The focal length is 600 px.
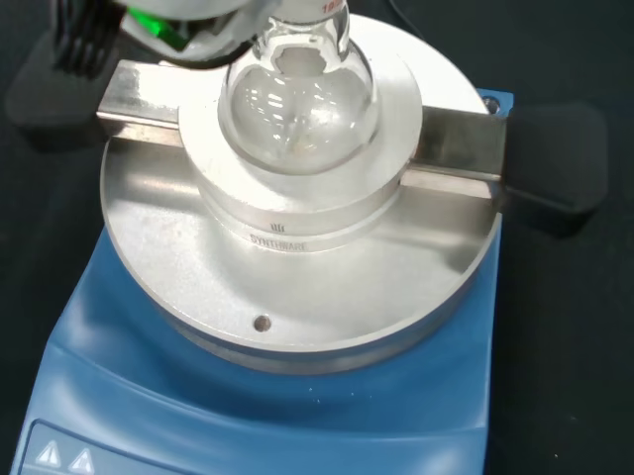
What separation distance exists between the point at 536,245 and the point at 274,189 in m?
0.17

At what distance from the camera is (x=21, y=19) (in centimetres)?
36.5

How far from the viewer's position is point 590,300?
0.29m

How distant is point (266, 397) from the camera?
0.746ft

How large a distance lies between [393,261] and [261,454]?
3.31 inches

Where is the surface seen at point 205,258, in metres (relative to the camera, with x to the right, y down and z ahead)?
(-0.041, 0.007, 0.215)

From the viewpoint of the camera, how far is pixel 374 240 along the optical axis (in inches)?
8.55

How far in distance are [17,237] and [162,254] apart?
0.13 metres

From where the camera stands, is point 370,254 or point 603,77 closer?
point 370,254

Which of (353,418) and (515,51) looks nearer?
(353,418)

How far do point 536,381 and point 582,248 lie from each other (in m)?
0.07

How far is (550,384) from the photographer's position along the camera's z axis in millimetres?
275

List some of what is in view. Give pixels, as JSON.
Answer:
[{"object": "flask", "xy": [298, 98]}]

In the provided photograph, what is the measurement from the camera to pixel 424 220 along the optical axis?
8.68 inches

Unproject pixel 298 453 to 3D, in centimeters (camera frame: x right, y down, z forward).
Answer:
(-0.8, 7.7, 21.8)

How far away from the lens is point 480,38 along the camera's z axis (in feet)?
1.19

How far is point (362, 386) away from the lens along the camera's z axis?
22.9 cm

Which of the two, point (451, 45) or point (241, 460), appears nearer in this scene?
point (241, 460)
